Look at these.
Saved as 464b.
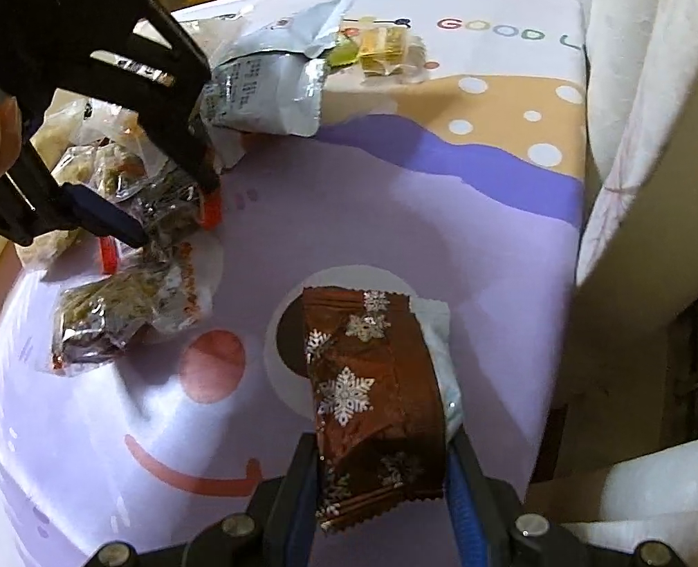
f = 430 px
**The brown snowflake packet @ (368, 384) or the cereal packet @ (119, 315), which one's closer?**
brown snowflake packet

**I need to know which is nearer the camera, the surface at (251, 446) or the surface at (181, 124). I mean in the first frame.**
surface at (251, 446)

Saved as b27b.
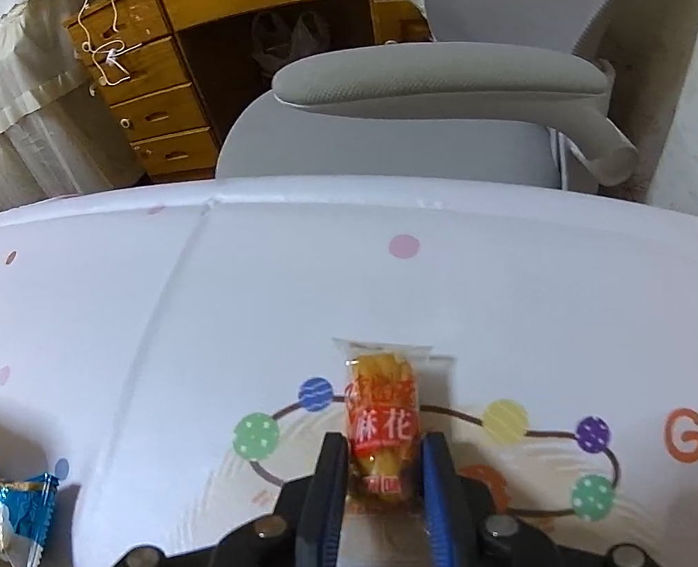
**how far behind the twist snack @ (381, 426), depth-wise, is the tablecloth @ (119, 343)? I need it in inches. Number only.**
2.4

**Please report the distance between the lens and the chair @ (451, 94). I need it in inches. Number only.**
9.2

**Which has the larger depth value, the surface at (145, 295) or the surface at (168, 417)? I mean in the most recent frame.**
surface at (145, 295)

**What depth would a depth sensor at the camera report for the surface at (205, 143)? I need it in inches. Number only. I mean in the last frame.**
45.8

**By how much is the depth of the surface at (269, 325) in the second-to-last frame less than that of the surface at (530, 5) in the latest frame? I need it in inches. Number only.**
6.9

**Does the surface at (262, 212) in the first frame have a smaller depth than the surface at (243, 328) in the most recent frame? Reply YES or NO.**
NO

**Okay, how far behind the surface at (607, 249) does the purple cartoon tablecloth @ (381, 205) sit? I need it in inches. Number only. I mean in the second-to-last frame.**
2.5

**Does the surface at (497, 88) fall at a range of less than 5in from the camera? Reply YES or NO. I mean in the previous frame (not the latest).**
NO

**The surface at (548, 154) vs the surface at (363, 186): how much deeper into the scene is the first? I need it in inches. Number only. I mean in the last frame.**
10.9

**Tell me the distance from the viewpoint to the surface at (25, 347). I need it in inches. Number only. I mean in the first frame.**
8.6

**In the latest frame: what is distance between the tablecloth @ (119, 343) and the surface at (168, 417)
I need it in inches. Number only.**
2.0

